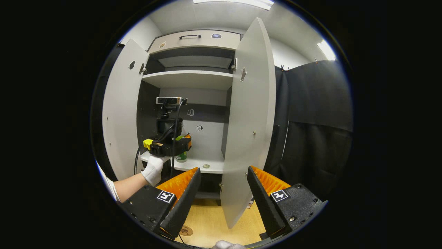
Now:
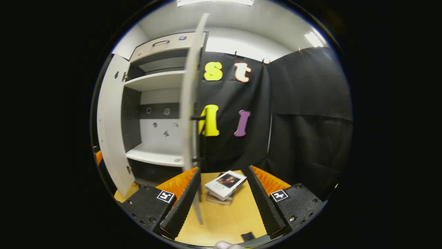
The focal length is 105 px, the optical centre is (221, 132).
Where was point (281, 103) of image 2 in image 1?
[298, 112]
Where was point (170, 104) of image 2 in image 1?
[195, 105]
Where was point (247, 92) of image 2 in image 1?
hidden
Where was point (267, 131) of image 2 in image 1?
[282, 138]
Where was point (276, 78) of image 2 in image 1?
[294, 87]
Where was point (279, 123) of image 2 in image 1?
[295, 131]
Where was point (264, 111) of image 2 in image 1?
[281, 118]
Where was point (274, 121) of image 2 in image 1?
[290, 128]
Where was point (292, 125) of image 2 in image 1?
[306, 134]
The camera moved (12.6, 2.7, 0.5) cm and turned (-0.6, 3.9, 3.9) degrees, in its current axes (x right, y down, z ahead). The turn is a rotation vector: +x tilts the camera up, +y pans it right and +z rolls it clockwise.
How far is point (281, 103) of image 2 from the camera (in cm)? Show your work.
Match in image 1: (298, 112)
Lens distortion: too large to triangulate
Estimated depth ≈ 87.8 cm
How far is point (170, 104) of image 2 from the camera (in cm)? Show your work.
Match in image 1: (195, 105)
Lens distortion: too large to triangulate
Estimated depth ≈ 58.4 cm
